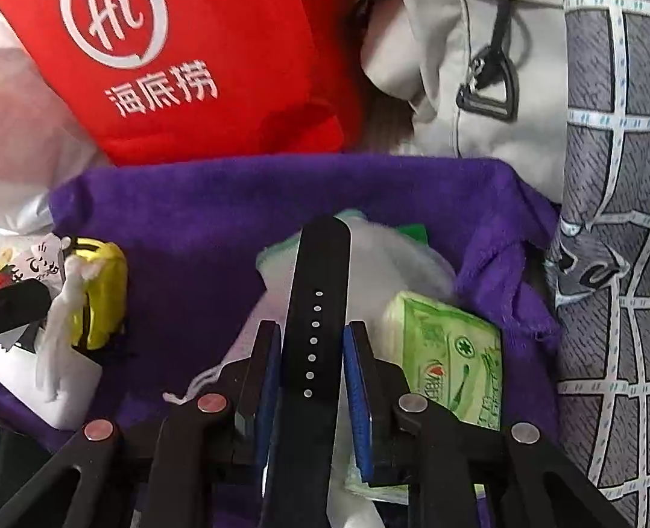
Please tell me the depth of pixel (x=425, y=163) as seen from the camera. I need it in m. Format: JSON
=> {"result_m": 0.195}
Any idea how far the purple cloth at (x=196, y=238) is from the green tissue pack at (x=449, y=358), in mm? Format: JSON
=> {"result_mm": 186}
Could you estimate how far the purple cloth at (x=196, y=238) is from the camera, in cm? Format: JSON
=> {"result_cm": 24.4}
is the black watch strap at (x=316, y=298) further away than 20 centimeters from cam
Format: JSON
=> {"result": false}
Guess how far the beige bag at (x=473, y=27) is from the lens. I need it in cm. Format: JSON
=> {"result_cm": 14.9}
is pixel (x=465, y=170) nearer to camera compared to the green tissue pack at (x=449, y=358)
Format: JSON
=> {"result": false}
